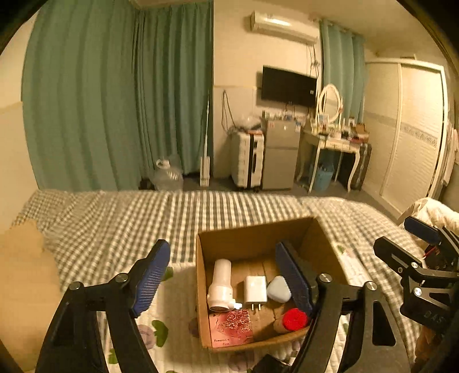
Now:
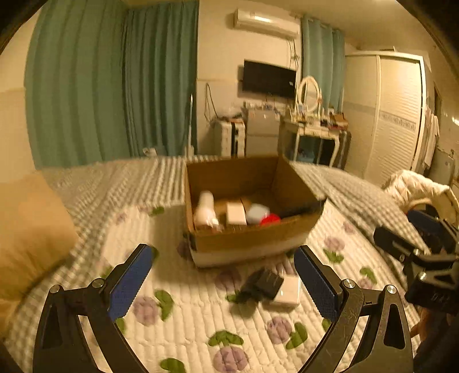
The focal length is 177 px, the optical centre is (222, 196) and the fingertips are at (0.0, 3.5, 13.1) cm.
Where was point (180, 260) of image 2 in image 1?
[192, 341]
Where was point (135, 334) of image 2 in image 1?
out of view
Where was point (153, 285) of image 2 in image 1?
[165, 366]
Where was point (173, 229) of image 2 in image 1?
[185, 300]
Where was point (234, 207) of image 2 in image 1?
[255, 282]
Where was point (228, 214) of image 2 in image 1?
[247, 291]
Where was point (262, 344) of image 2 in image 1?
out of view
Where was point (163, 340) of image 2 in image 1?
out of view
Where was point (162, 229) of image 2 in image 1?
[172, 300]
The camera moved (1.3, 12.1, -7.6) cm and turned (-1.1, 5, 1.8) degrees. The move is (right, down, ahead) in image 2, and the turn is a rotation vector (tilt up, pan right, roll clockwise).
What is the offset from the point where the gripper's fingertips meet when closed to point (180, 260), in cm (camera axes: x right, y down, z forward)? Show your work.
Match in image 1: (192, 341)
Lens distortion: too large to triangulate
Depth by eye ~ 29.2 cm
Right of the camera ~ -7.4 cm
Down from the camera ~ 11.4 cm
Offset = (right, down, depth) - fingertips = (-7.4, 11.4, 29.2) - (0.0, 3.5, 13.1) = (-7.4, 7.9, 16.1) cm
Between the fingers? no
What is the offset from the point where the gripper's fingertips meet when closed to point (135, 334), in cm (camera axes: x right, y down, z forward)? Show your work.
Match in image 1: out of view, so can't triangulate
Depth by eye ~ 16.7 cm
Right of the camera ~ -12.1 cm
Down from the camera ~ 19.1 cm
Offset = (right, down, depth) - fingertips = (-12.1, 19.1, 16.7) - (0.0, 3.5, 13.1) = (-12.1, 15.6, 3.6) cm
Between the fingers? no
